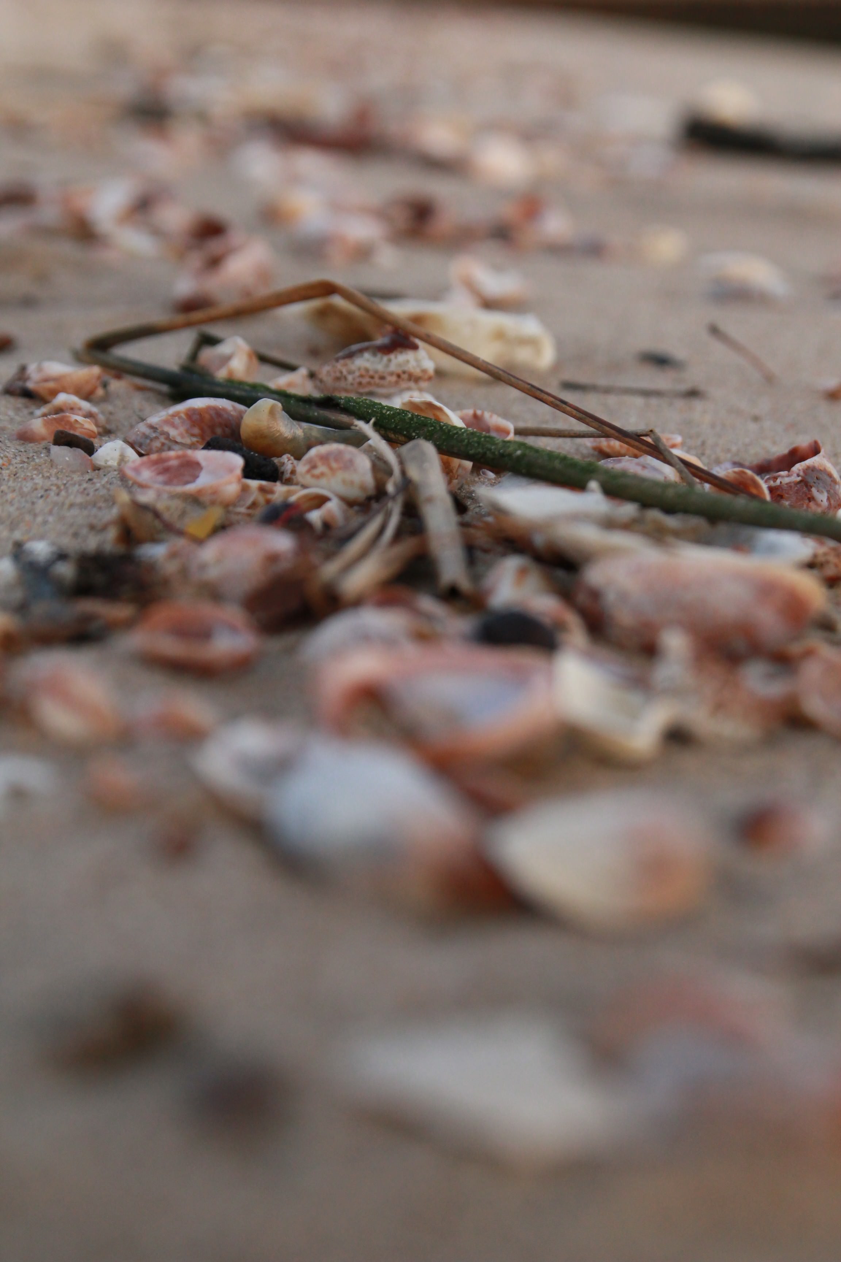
The vector from the seashell at <494, 1089> to the black pebble at <513, 628> has a length of 7.3 centimeters.
In this photo, of the black pebble at <513, 628> and the seashell at <494, 1089>, the one closer to the camera is the seashell.
Point <235, 670> is at a depth of 24.2 centimeters.
From the lens, point <181, 650> is about 24.0 centimeters away.
In the real scene, point <181, 650> and point <722, 945> are separated by 8.2 centimeters, point to point.
From where the picture was taken, point <722, 945> is about 20.3 centimeters away.
The scene depth at point <718, 779> is 22.8 centimeters.
A string stretched from point <718, 779> to point <235, 670> would measure 6.6 centimeters.
